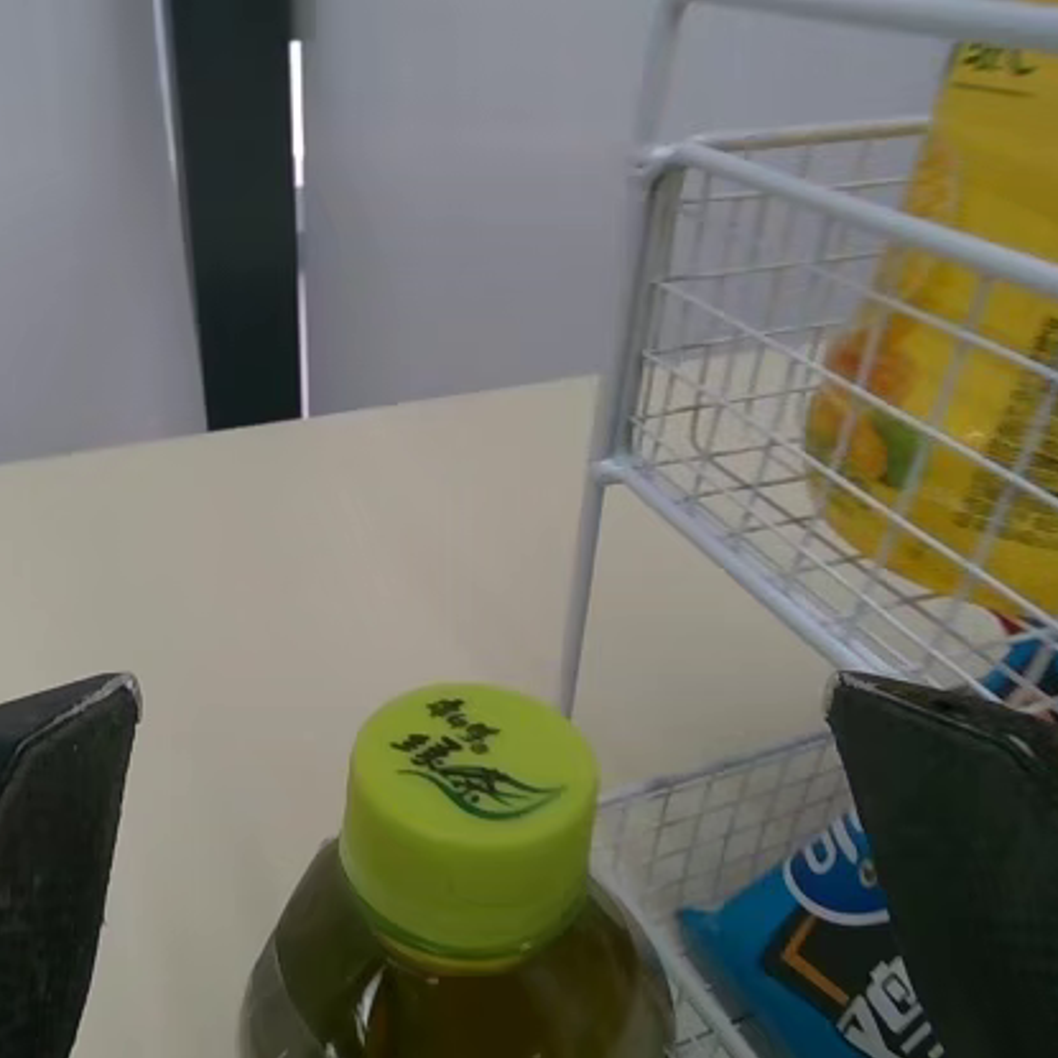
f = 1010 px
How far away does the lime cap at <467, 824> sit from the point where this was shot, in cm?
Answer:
10.8
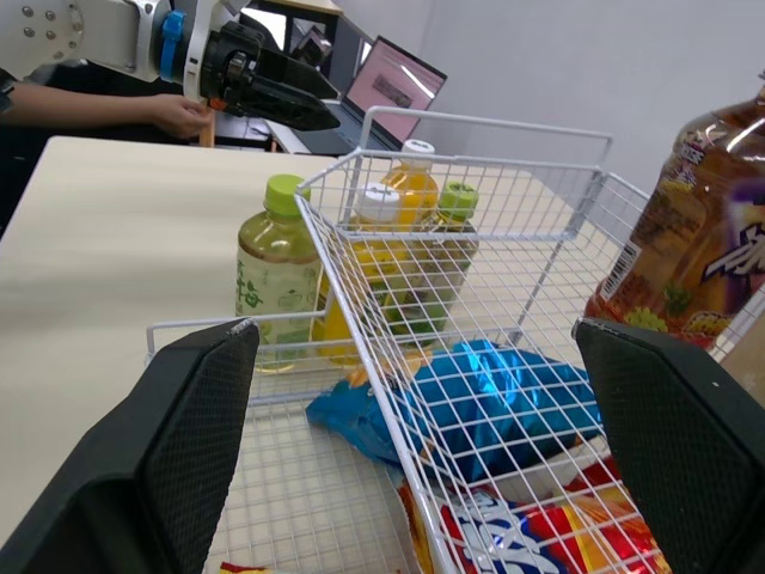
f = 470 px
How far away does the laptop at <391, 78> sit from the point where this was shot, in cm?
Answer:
116.1
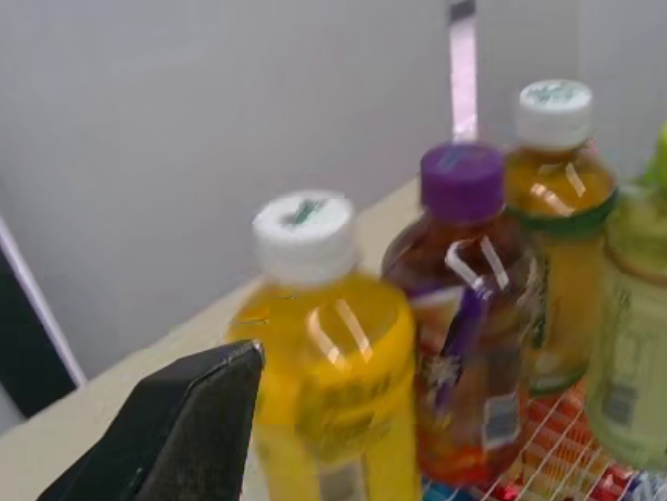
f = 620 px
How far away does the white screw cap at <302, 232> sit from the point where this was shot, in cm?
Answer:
18.1
